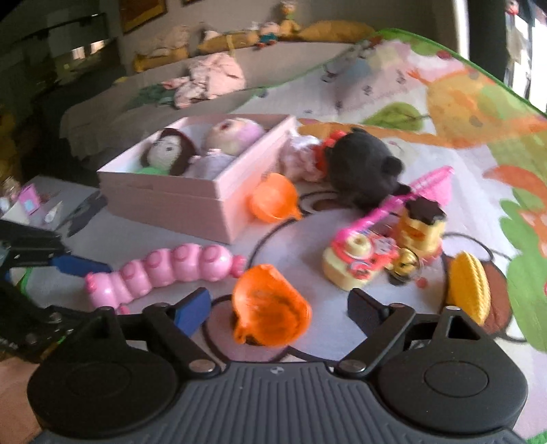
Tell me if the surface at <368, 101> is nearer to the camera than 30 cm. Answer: No
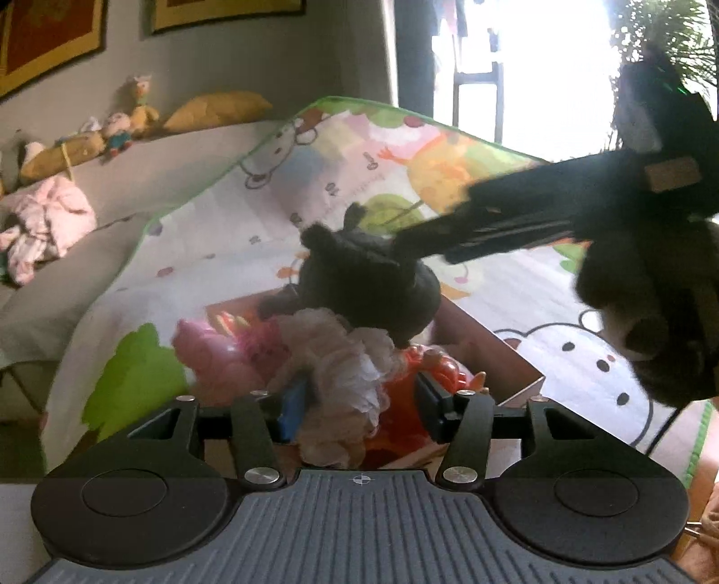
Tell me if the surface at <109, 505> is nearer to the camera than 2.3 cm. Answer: No
